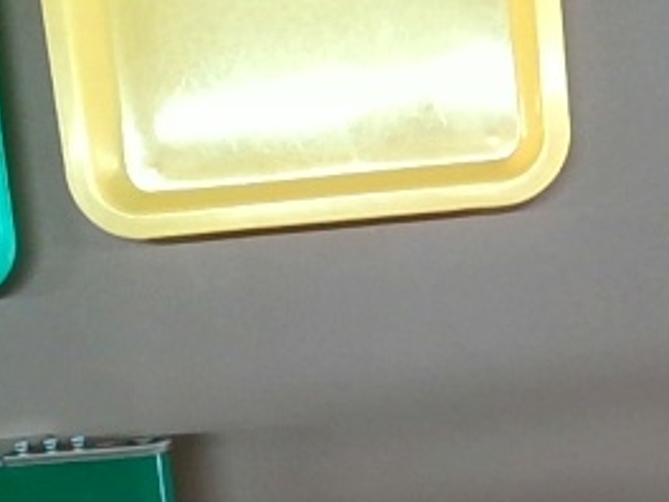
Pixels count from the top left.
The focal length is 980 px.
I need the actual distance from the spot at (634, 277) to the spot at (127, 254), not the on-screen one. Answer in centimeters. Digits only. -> 28.2
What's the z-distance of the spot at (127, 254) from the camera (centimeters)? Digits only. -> 56.5
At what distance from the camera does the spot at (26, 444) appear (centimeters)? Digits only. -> 52.3
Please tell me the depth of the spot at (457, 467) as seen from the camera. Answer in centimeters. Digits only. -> 54.6
